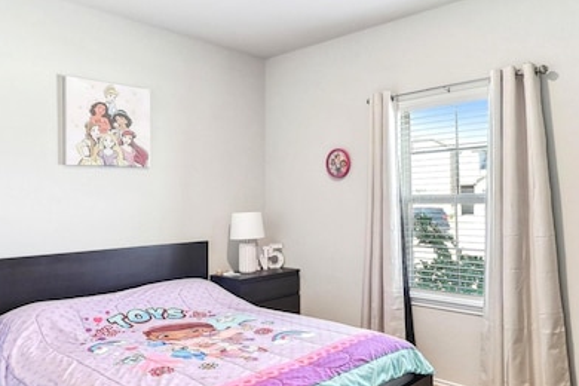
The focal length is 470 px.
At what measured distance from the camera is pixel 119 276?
322 centimetres

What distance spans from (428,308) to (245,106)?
2.27 meters

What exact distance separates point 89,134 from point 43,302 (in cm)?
109

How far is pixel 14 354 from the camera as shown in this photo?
2268 millimetres

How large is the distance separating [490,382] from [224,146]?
2643 millimetres

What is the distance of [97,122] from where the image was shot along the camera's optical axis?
320 centimetres

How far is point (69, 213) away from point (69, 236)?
0.15 meters

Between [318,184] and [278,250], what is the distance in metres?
0.66

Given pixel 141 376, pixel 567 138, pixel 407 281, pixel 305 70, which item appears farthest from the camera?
pixel 305 70

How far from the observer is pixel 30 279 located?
2.85m

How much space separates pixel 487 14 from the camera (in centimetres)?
292

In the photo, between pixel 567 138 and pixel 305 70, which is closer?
pixel 567 138

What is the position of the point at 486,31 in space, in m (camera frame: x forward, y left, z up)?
(2.92, -1.22, 0.99)

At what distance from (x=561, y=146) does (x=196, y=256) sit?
8.55 feet

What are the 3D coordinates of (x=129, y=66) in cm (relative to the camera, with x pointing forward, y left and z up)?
(342, 110, 87)

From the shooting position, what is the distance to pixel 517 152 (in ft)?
8.70

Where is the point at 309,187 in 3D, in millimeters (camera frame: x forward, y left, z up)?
(3893, -172, 35)

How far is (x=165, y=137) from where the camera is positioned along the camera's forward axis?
3578 mm

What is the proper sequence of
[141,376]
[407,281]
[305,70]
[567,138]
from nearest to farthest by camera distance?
[141,376], [567,138], [407,281], [305,70]

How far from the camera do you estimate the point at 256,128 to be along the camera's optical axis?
4223 millimetres

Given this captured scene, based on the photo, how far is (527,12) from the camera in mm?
2748

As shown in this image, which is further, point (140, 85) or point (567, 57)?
point (140, 85)

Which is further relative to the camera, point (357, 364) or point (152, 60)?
point (152, 60)
